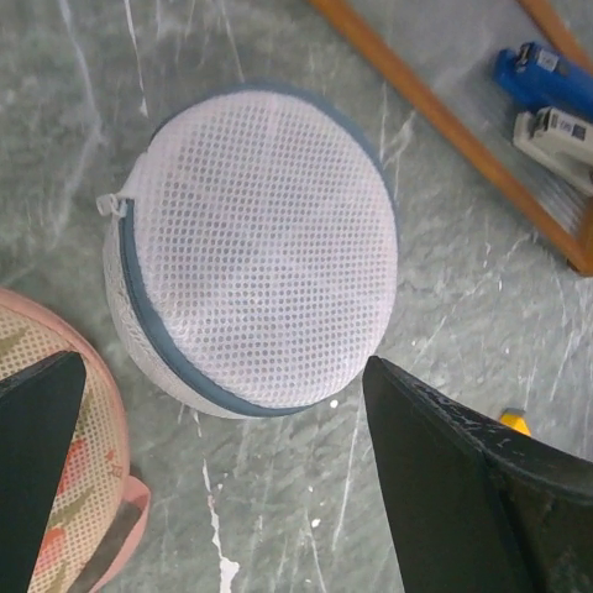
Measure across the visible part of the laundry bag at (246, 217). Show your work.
Real span ~ 15.0 cm
Endpoints: (234, 88), (266, 416)
Apparent span = sqrt((266 - 234)**2 + (416 - 88)**2) = 330 px
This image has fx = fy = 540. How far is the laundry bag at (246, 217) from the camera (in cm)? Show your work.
Depth = focal length * real span / apparent span = 540 * 15.0 / 330 = 24.5 cm
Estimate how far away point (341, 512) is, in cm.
43.4
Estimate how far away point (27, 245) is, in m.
0.308
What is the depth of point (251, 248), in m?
0.248
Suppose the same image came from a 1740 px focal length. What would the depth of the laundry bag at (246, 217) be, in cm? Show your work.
Depth = focal length * real span / apparent span = 1740 * 15.0 / 330 = 79.1 cm
